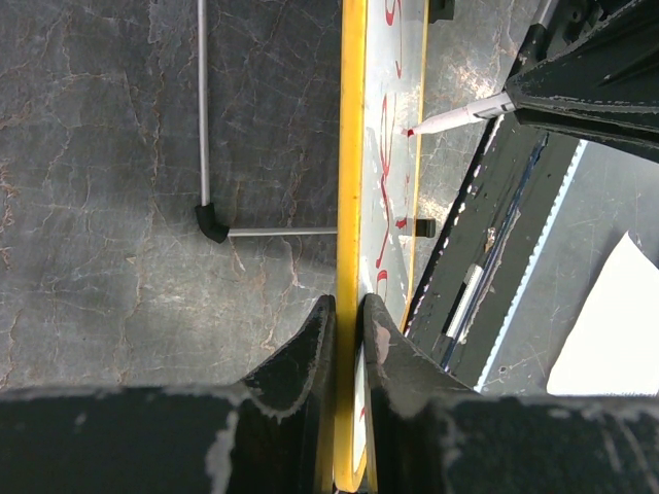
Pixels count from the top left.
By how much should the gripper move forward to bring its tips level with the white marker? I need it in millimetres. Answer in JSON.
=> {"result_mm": 103}
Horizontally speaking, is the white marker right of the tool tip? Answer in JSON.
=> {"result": true}
